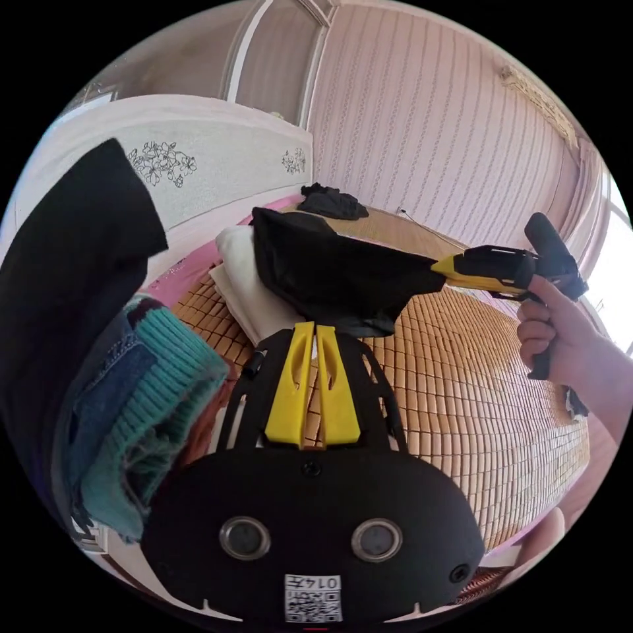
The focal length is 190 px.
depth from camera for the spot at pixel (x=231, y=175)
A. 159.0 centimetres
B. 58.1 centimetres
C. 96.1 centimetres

B

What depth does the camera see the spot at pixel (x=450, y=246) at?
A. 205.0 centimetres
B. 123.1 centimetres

B

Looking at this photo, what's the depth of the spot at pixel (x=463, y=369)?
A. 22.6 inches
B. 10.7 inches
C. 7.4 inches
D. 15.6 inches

D

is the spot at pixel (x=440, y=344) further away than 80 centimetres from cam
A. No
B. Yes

A

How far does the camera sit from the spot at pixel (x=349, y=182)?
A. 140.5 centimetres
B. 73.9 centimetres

A

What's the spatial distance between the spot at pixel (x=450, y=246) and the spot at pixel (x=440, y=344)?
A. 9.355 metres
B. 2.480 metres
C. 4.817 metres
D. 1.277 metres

D

